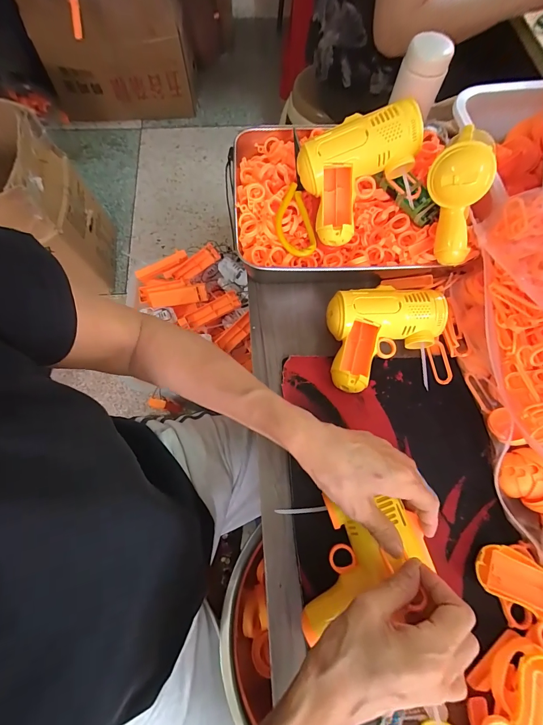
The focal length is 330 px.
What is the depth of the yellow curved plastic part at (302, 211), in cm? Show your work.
Edge pixels: (289, 186), (311, 254)
True size: about 8.9 cm
Apparent size = sqrt((311 - 289)^2 + (254 - 186)^2) = 71 px
Distance = focal length * true size / apparent size = 330 * 8.9 / 71 = 41.4 cm
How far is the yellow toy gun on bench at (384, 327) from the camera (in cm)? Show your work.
Edge pixels: (326, 321), (447, 321)
True size: about 14.4 cm
Apparent size = 447 - 326 = 121 px
Distance = focal length * true size / apparent size = 330 * 14.4 / 121 = 39.3 cm
